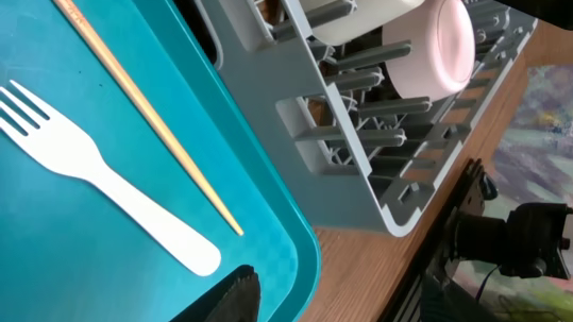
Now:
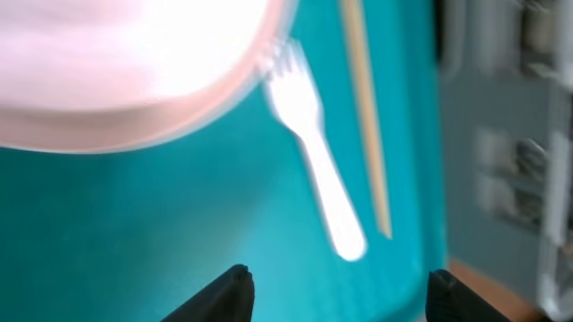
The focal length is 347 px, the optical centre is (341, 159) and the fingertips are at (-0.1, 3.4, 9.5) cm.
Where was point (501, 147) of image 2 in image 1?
[295, 110]
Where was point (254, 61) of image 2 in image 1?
out of view
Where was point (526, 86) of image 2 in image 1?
[285, 50]
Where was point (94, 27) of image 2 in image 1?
out of view
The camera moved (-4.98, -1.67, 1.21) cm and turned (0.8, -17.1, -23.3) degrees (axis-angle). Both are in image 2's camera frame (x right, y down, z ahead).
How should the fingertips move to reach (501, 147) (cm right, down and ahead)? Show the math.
Match in image 1: (295, 110)
Lens distortion: small
Corrected for the turn = (295, 110) rotated by (-0.8, 17.1, 23.3) degrees = (419, 121)
Shift in x = 419 - 501 = -82 px
Pixels from centre = 419 - 341 = 78 px
Depth = (focal length · move right - pixels from centre · move ahead) / shift = (347 · (-4.98) - 78 · 1.21) / (-82) = (-1728.06 - 94.38) / (-82) = -1822.44 / (-82) = 22.2 cm
Right of the camera = (x - centre x) · depth / focal length = (501 - 341) · 22.2 / 347 = 10.2 cm
Down from the camera = (y - centre y) · depth / focal length = (147 - 159) · 22.2 / 347 = -0.8 cm
Offset = (right, down, depth) - fingertips = (10.2, -0.8, 22.2) - (-0.1, 3.4, 9.5) = (10.3, -4.2, 12.7) cm
Is that point where the fingertips would close? no
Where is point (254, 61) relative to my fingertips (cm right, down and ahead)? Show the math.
Match in image 1: out of view, so can't triangulate
Estimated depth ≈ 17.5 cm
Right of the camera = (x - centre x) · depth / focal length = (254 - 341) · 17.5 / 347 = -4.4 cm
Down from the camera = (y - centre y) · depth / focal length = (61 - 159) · 17.5 / 347 = -4.9 cm
Offset = (right, down, depth) - fingertips = (-4.4, -4.9, 17.5) - (-0.1, 3.4, 9.5) = (-4.3, -8.3, 8.0) cm
Is that point where the fingertips would close? no
